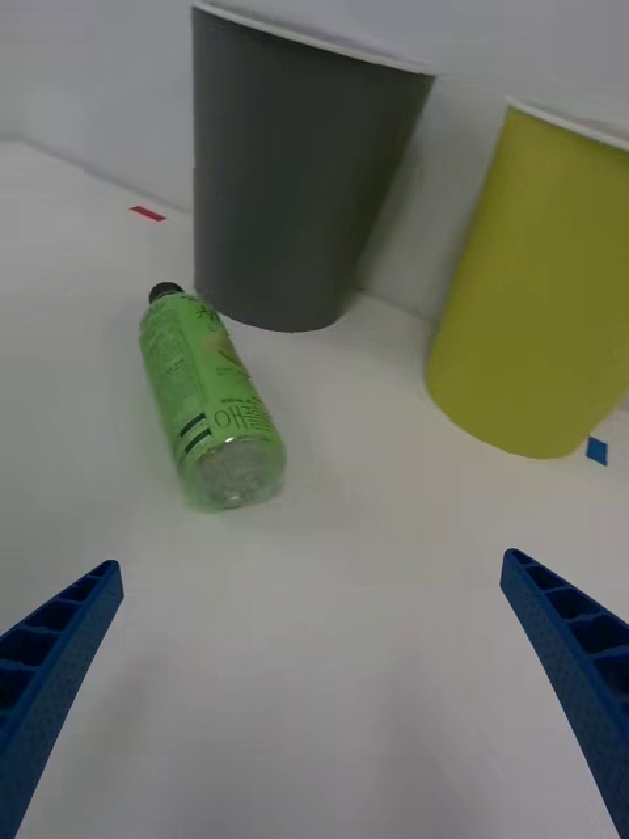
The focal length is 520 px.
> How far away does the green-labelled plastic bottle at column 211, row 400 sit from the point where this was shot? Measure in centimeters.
Roughly 29.6 cm.
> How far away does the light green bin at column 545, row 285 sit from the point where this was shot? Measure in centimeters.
Roughly 34.0 cm.
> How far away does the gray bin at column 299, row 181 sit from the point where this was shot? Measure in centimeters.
Roughly 39.4 cm.
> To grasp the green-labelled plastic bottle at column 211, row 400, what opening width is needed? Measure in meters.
Best guess: 0.060 m.
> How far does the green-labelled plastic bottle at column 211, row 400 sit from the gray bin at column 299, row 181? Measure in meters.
About 0.204 m, straight-line.
